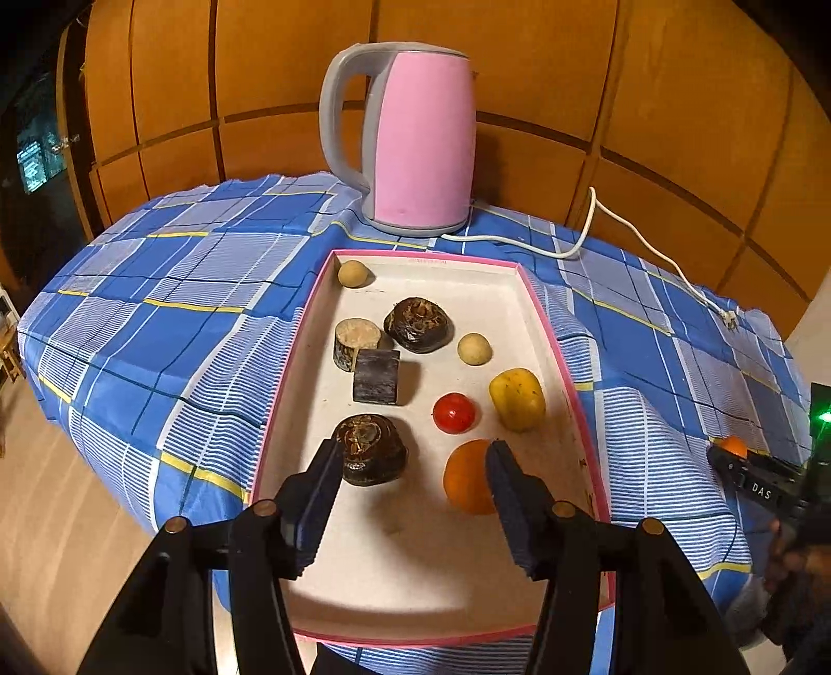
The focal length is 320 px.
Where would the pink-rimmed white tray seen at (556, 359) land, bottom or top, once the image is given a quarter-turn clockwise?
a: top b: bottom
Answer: b: bottom
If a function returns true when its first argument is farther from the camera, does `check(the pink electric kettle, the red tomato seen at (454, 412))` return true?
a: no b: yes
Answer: b: yes
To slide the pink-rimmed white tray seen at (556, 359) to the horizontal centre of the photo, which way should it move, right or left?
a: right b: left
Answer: b: left
